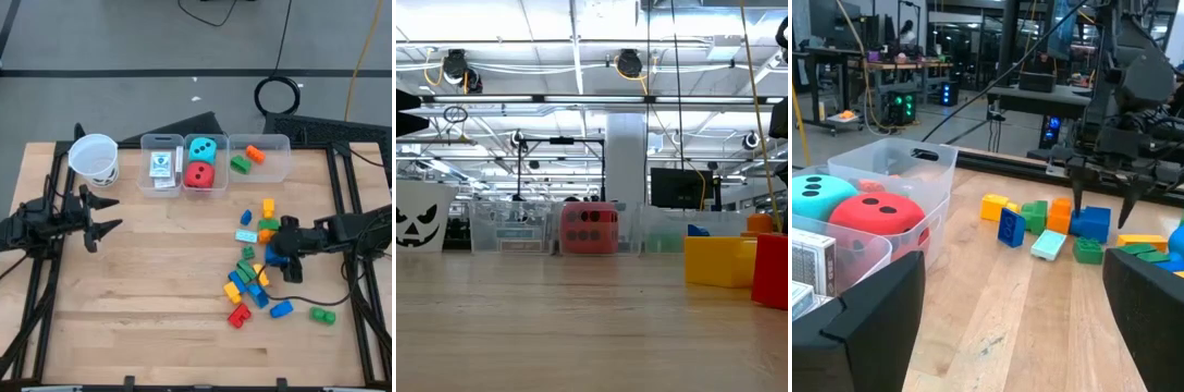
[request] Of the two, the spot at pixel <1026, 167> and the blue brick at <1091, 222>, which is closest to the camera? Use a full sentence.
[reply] From the camera's viewpoint, the closer of the spot at pixel <1026, 167> and the blue brick at <1091, 222> is the blue brick at <1091, 222>.
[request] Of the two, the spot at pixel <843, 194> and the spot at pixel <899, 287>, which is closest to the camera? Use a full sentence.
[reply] From the camera's viewpoint, the closer of the spot at pixel <843, 194> and the spot at pixel <899, 287> is the spot at pixel <899, 287>.
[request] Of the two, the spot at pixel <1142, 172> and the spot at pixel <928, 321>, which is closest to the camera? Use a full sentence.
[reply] From the camera's viewpoint, the closer of the spot at pixel <1142, 172> and the spot at pixel <928, 321> is the spot at pixel <928, 321>.
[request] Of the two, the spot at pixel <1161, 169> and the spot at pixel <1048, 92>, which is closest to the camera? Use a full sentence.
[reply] From the camera's viewpoint, the closer of the spot at pixel <1161, 169> and the spot at pixel <1048, 92> is the spot at pixel <1161, 169>.
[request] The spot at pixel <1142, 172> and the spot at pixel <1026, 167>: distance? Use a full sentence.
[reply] distance from the spot at pixel <1142, 172> to the spot at pixel <1026, 167> is roughly 33.6 centimetres
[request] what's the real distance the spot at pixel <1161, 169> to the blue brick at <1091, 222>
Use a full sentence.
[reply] Between the spot at pixel <1161, 169> and the blue brick at <1091, 222>, the distance is 12.8 centimetres.
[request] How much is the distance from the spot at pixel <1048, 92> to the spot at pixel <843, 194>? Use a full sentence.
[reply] Between the spot at pixel <1048, 92> and the spot at pixel <843, 194>, the distance is 96.5 centimetres.
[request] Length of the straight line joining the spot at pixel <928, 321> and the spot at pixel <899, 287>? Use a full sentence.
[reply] As the crow flies, the spot at pixel <928, 321> to the spot at pixel <899, 287> is 27.2 centimetres.
